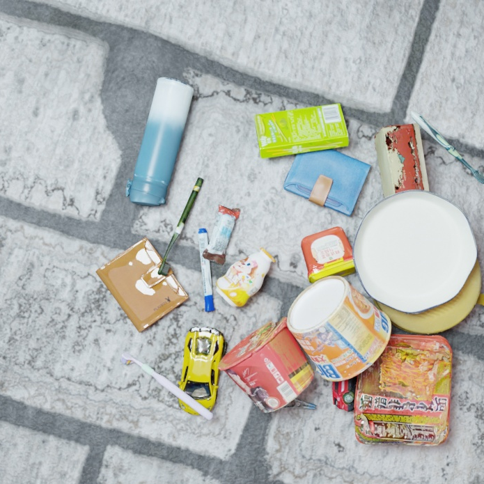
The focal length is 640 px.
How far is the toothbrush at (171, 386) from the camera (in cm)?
107.3
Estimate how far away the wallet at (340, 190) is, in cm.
113.4
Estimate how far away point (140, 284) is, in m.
1.083
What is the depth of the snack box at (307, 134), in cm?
112.1
